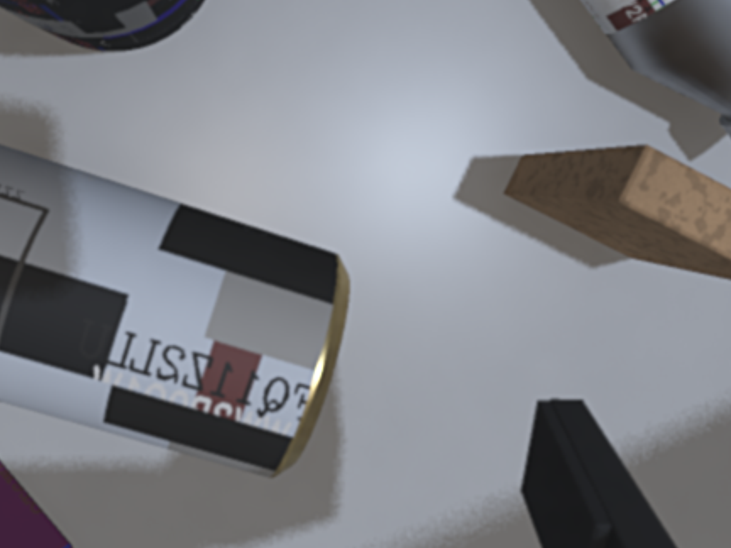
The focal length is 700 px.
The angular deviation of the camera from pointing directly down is 12°.
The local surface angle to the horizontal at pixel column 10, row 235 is 27°.
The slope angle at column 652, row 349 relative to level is 0°.
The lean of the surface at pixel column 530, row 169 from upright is 0°.
